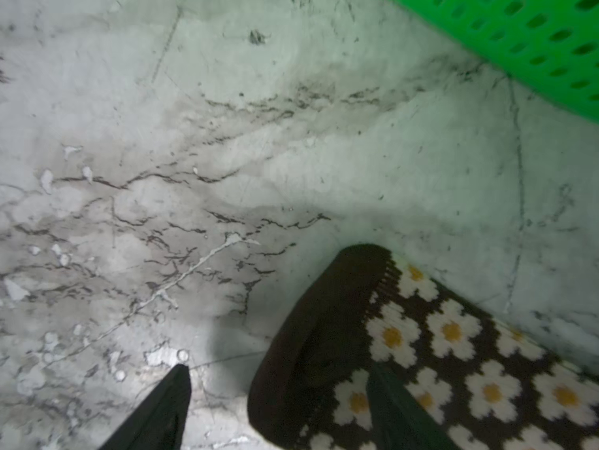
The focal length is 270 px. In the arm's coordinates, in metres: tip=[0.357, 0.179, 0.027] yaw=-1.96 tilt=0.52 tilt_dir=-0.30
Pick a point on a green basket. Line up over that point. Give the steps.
Green basket: at (585, 50)
Spot straight below the gripper: (281, 372)
Offset right in the picture: about 0.090 m
Offset up in the picture: about 0.101 m
Picture right, in the arm's axes = (cos(yaw), sin(yaw)) = (cos(-1.96), sin(-1.96)) = (-0.379, -0.925)
Picture up, in the arm's axes = (-sin(yaw), cos(yaw)) = (0.925, -0.379)
Move = offset right * picture right + offset up * picture up = 0.090 * (-0.379, -0.925) + 0.101 * (0.925, -0.379) = (0.059, -0.122) m
Goal = tip + move = (0.357, 0.179) + (0.059, -0.122) = (0.416, 0.057) m
Length of the move = sqrt(0.059^2 + (-0.122)^2) = 0.136 m
Lined up before the move (within 0.02 m)? 0.136 >= 0.02, so no
